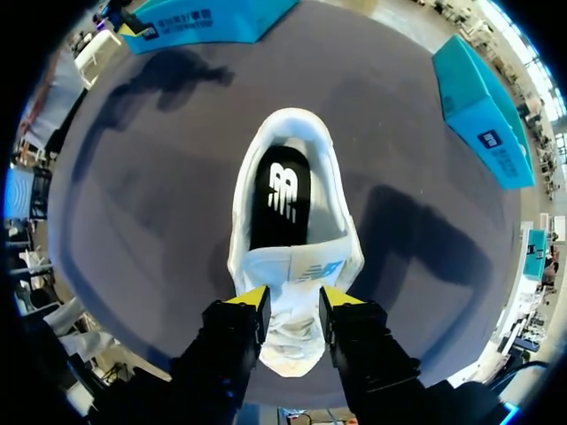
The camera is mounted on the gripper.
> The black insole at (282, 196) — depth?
Around 0.186 m.
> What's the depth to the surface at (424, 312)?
Around 0.247 m.
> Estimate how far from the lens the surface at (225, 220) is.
Around 0.217 m.
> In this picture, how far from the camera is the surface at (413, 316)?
Around 0.244 m.
